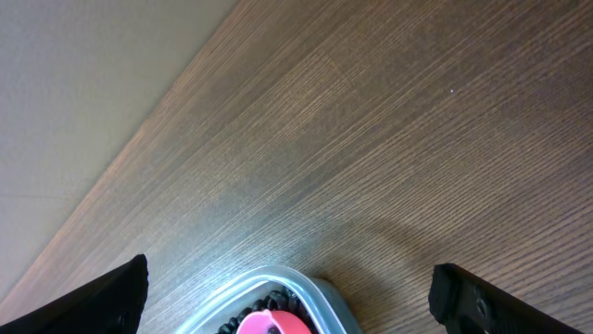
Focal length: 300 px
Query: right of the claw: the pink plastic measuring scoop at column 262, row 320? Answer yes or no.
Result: No
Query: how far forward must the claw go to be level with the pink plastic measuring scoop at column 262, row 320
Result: 8 centimetres
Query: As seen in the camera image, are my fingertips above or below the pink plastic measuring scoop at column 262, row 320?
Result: Above
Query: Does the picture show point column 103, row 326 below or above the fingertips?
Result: Below
